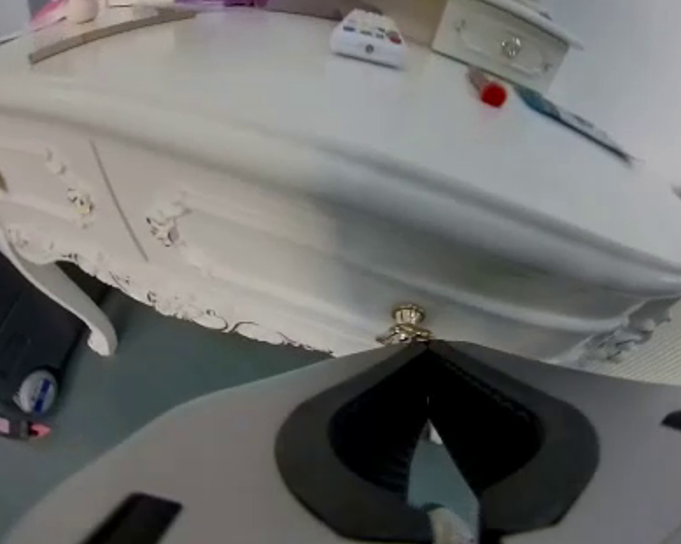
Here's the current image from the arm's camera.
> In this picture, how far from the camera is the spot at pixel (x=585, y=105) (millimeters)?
Maybe 286 millimeters.
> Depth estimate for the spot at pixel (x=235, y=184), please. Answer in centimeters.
Roughly 9.8 centimeters.
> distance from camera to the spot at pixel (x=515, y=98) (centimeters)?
I'd say 15.7 centimeters.
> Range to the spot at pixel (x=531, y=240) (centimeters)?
The spot at pixel (x=531, y=240) sits about 6.7 centimeters away.
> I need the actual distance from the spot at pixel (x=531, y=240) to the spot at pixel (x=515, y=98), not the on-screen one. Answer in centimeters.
I get 18.5 centimeters.
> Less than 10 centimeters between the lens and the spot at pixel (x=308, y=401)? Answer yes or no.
Yes.
